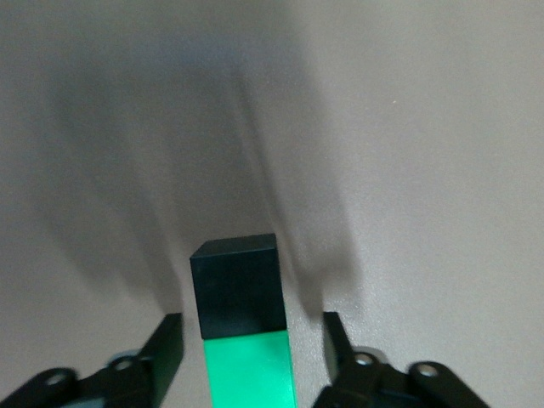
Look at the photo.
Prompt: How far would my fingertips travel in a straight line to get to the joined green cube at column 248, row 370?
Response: about 4.4 cm

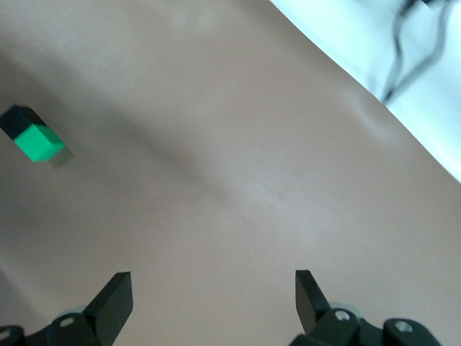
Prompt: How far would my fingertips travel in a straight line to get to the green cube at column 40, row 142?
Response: about 32.3 cm

